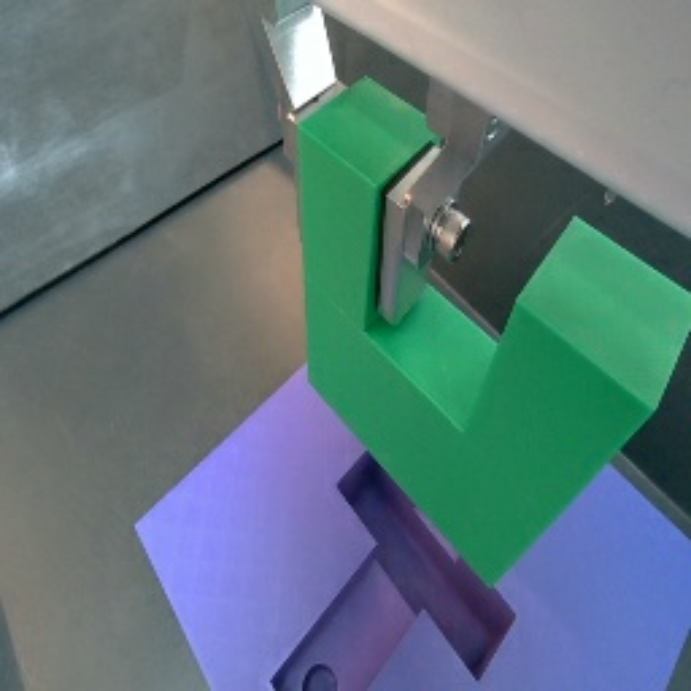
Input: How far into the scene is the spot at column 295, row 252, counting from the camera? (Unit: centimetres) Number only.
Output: 41.1
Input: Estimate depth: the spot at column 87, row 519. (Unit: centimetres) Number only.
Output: 29.1
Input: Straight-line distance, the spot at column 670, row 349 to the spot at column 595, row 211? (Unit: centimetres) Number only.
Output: 24.8
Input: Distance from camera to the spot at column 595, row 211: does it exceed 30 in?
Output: no
